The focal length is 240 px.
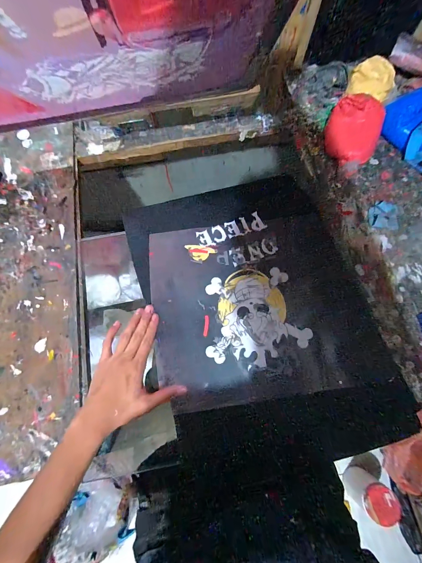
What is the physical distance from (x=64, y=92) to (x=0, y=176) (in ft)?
0.878

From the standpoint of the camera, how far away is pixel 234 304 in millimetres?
427

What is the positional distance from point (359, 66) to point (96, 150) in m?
0.591

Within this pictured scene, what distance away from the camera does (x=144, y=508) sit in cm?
39.4

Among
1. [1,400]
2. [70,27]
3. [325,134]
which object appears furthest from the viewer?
[325,134]

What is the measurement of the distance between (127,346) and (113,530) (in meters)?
0.654

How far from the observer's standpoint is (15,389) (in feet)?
1.300

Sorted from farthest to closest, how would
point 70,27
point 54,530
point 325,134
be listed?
point 325,134
point 54,530
point 70,27

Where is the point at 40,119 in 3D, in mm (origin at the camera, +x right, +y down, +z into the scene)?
(-288, -273, 414)

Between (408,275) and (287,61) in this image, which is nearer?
(408,275)

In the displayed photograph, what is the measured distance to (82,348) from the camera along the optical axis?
0.420 metres

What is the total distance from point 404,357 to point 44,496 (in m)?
0.545

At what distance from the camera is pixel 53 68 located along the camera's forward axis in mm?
301

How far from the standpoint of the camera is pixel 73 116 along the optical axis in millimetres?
431

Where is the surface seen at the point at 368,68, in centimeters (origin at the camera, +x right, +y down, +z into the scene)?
(33.4, -45.2, 52.0)

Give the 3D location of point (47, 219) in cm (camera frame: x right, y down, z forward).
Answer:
(-31.6, -12.0, 47.4)

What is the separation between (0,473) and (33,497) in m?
0.123

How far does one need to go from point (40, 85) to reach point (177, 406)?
0.492 meters

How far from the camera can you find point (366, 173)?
504 mm

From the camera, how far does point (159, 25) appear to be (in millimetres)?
272

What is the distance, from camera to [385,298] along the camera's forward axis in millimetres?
435

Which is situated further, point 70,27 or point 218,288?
point 218,288

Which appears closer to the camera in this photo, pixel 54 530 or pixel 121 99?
pixel 54 530
